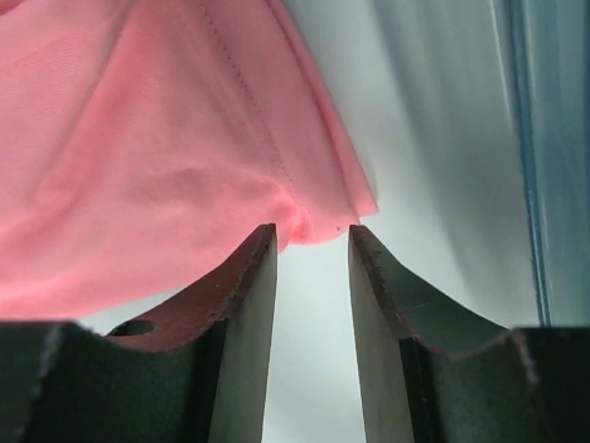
**Question:** Need depth of the surface at (574, 53) from the camera. (in millimeters) Roughly is fine.
**Answer:** 139

**Question:** Need depth of the surface at (556, 227) from the camera. (in millimeters) Roughly is fine.
**Answer:** 188

**Question:** Need depth of the surface at (151, 401) from the camera. (in millimeters) Roughly is fine.
**Answer:** 50

**Question:** Need depth of the surface at (10, 263) from the camera. (in millimeters) Roughly is fine.
**Answer:** 163

**Question:** Need depth of the surface at (3, 187) from the camera. (in millimeters) Roughly is fine.
**Answer:** 142

**Question:** Need depth of the surface at (29, 20) from the camera. (in millimeters) Roughly is fine.
**Answer:** 118

